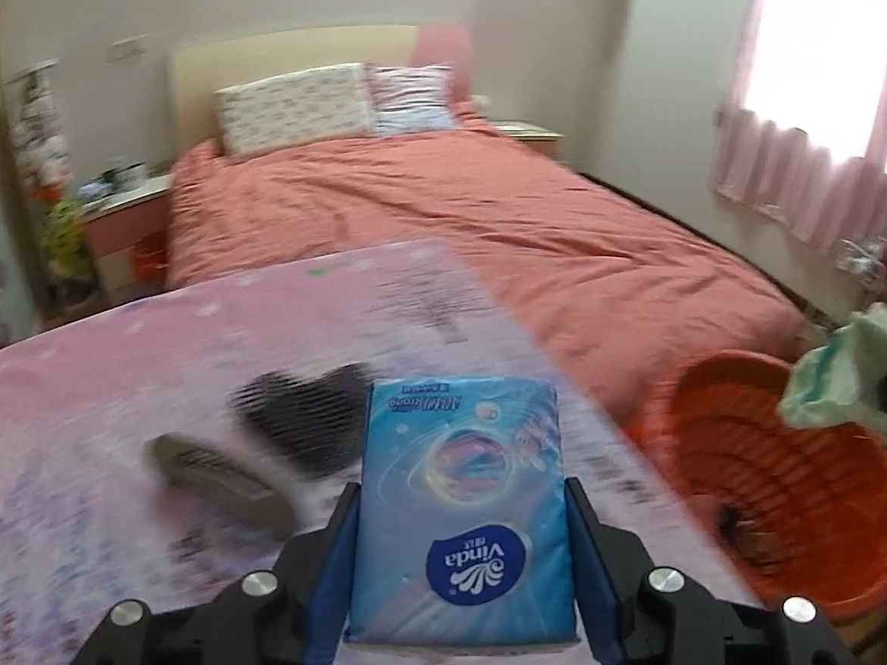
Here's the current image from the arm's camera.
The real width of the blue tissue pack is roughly 4.8 centimetres.
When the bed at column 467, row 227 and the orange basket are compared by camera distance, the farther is the bed.
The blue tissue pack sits 10.4 centimetres from the camera.
